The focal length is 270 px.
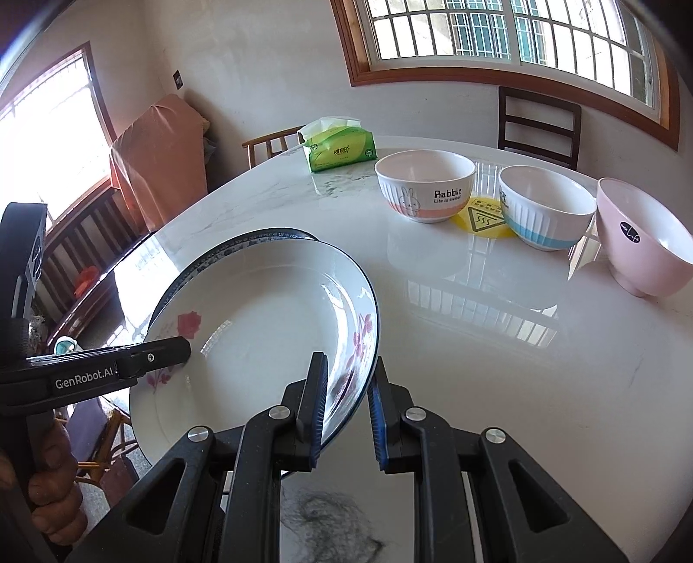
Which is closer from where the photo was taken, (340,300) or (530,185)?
(340,300)

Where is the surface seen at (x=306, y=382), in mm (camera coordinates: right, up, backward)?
(-15, -33, -96)

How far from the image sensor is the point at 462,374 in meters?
0.157

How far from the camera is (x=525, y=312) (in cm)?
17.7

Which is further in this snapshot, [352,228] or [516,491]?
[352,228]

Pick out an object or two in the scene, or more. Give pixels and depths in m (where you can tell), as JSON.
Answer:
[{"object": "white plate", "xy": [259, 328], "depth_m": 0.172}, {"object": "blue band", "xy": [540, 239]}, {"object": "pink bowl", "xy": [645, 242]}, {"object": "arched window", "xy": [511, 30]}, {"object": "yellow warning sticker", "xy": [484, 218], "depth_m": 0.271}]

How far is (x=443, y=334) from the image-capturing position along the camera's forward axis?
182 mm

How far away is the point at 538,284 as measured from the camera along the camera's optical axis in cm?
19.1

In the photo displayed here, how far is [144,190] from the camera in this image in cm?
147.6

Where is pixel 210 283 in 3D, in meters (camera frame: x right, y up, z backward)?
(-0.109, 0.009, -0.195)

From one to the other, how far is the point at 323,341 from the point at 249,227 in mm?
280

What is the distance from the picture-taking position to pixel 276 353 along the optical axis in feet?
0.512

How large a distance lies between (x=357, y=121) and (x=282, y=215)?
0.855ft

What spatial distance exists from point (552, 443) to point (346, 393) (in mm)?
135

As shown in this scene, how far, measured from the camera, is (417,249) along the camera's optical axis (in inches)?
9.95

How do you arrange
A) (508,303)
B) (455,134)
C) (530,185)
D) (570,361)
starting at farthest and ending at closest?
(455,134) → (530,185) → (508,303) → (570,361)

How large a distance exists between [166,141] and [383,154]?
1.941 metres

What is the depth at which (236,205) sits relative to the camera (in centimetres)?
44.4
